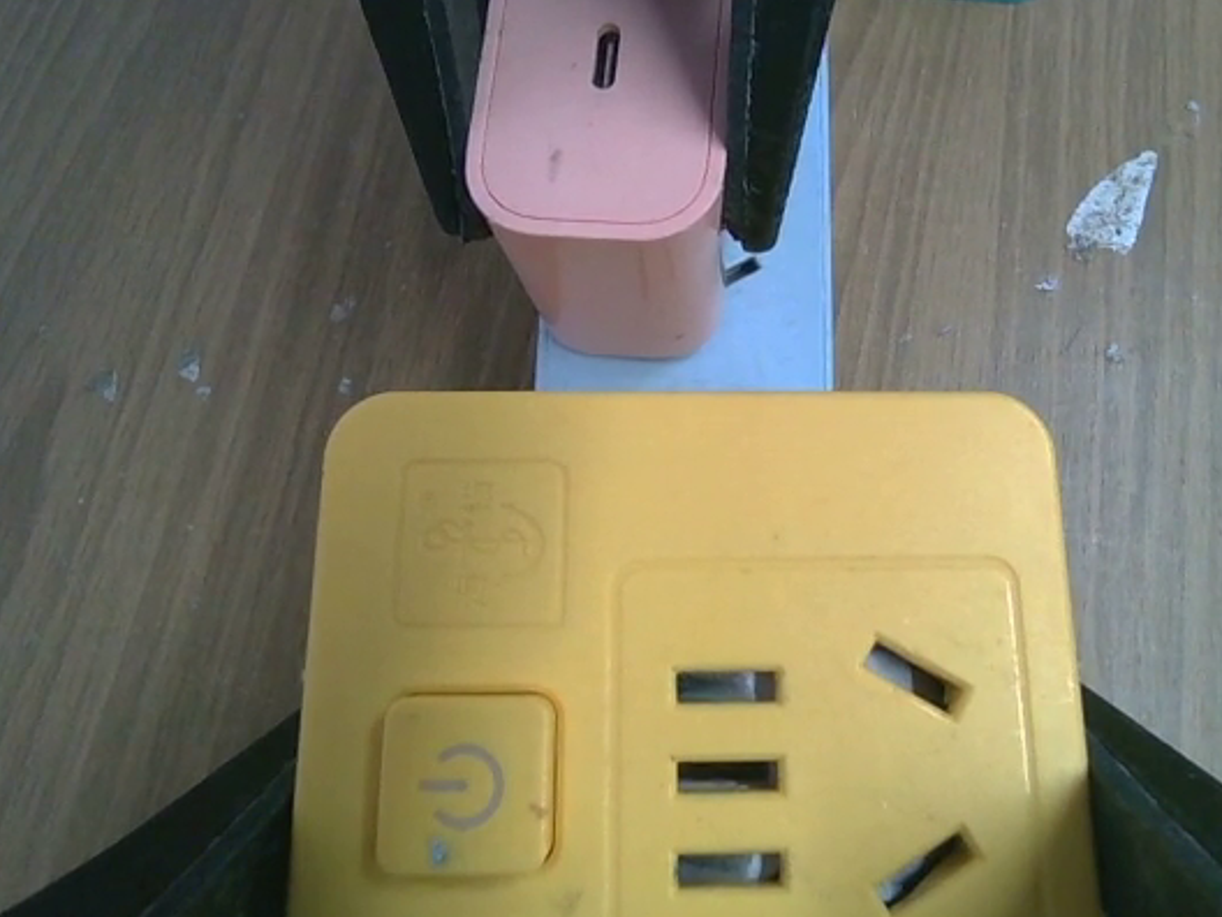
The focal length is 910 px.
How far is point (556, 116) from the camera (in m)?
0.096
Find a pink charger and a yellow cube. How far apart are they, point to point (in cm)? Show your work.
Pink charger: at (600, 114), depth ≈ 9.6 cm
Yellow cube: at (693, 600), depth ≈ 7.1 cm
Gap across the image ≈ 4.7 cm
Depth gap = 9.6 - 7.1 = 2.5 cm
Straight-line distance = √(gap across the image² + depth gap²) = √(4.7² + 2.5²) = 5.3 cm
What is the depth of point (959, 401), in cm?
7.5
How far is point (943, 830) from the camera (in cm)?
6.6
